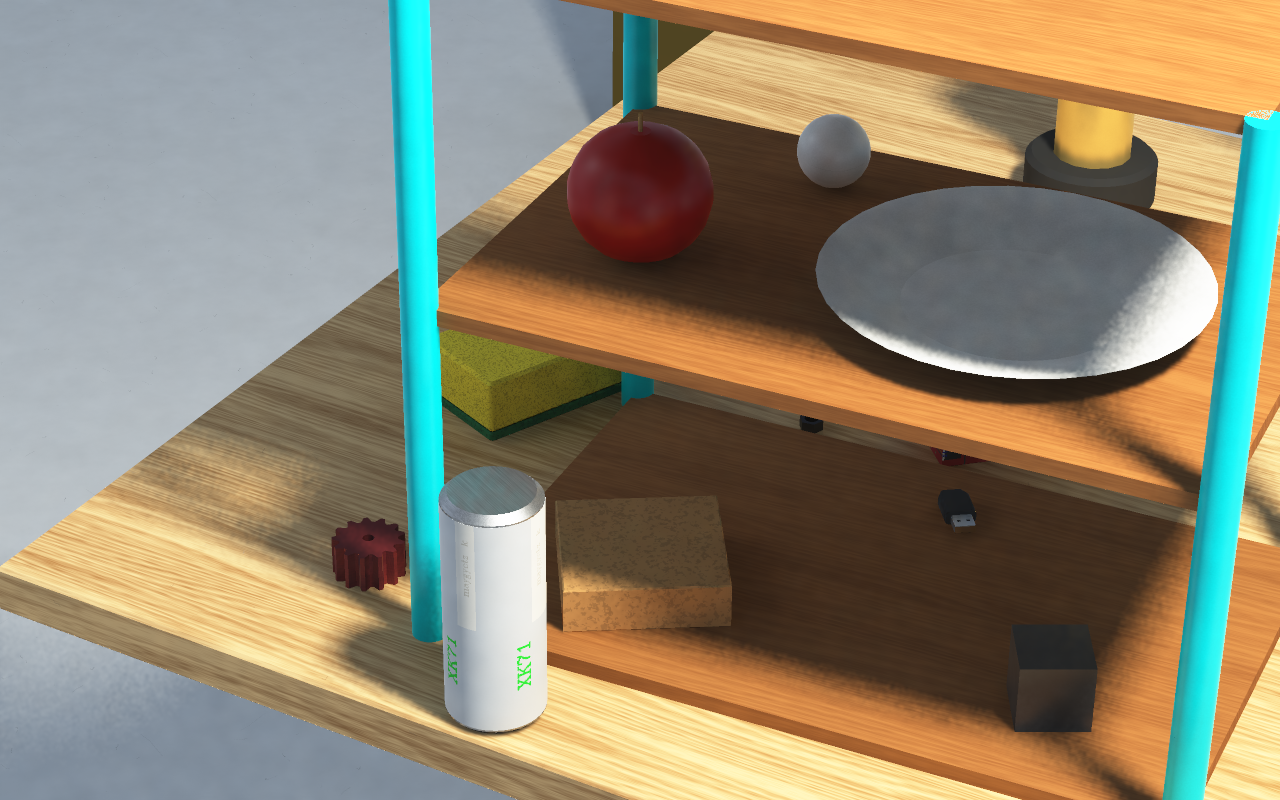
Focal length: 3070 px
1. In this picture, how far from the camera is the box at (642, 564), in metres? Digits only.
1.64
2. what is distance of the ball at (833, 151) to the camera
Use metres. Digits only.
1.63
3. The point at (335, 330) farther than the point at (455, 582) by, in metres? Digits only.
0.40
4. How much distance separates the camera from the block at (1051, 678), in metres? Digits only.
1.54
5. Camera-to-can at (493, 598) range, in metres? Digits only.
1.52
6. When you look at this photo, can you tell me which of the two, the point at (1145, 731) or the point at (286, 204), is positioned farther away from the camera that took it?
point at (286, 204)
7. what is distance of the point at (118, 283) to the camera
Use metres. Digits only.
3.81
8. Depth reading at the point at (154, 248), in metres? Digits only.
3.89
